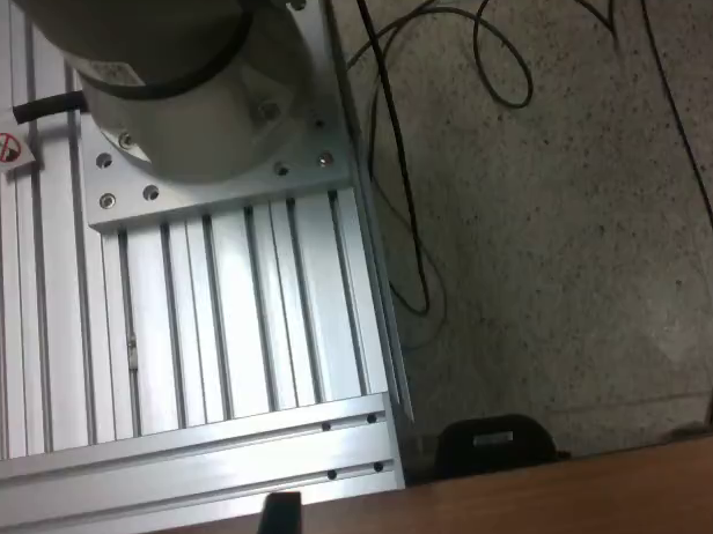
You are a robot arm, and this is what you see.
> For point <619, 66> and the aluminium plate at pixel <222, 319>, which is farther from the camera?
point <619, 66>
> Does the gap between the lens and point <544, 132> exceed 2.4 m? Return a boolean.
false
